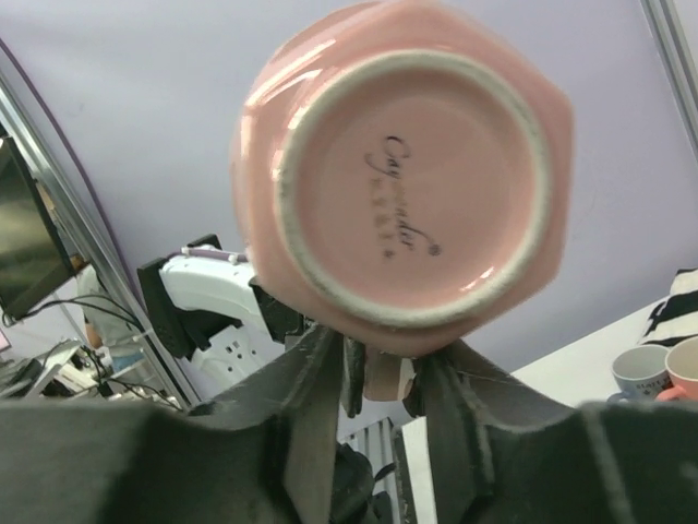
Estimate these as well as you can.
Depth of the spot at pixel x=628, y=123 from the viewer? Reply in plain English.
Estimated at 77.8 centimetres.

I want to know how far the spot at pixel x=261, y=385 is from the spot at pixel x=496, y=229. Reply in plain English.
About 5.1 centimetres apart.

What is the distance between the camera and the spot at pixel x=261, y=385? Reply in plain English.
Somewhere near 8.7 centimetres.

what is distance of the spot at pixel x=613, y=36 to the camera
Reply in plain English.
Maybe 75.5 centimetres.

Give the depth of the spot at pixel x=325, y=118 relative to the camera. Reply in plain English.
Around 7.6 centimetres.

